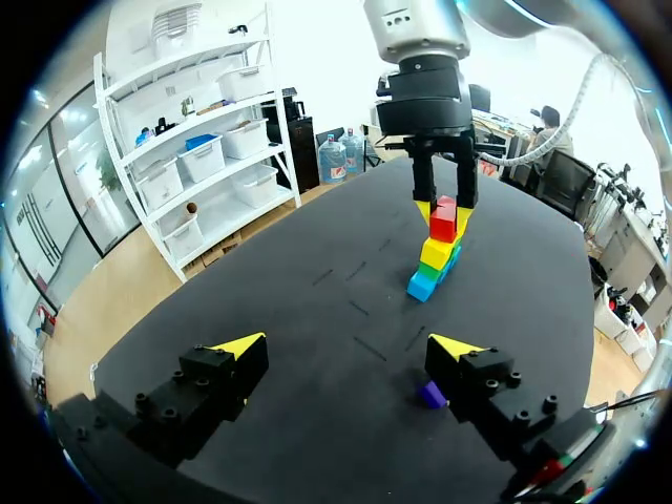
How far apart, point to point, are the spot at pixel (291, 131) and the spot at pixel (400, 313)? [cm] around 173.1 centimeters
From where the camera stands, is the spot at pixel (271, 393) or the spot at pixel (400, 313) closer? the spot at pixel (271, 393)
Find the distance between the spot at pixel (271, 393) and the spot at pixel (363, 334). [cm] around 13.7 centimeters
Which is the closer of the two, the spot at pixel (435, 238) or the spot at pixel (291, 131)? the spot at pixel (435, 238)
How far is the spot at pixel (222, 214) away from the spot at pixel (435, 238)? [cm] around 170.2 centimeters
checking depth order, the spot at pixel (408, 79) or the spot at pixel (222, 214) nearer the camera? the spot at pixel (408, 79)
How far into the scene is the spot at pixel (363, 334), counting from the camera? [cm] around 26.7 centimeters
